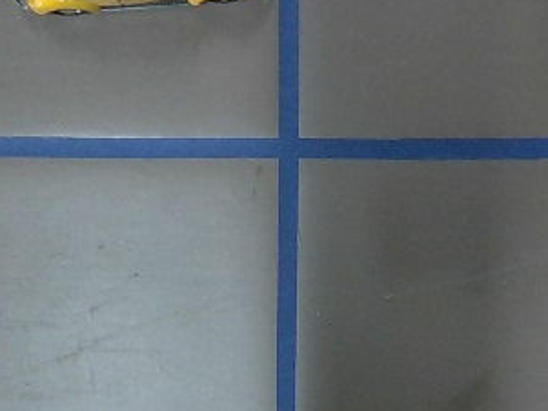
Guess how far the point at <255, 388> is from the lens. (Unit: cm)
around 44cm
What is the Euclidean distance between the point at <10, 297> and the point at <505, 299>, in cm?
around 26cm
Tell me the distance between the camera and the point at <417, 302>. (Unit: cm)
around 43cm
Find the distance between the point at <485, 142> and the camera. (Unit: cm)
around 42cm
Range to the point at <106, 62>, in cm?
around 43cm
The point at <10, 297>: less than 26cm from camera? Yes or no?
no
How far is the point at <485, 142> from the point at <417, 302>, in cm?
around 9cm
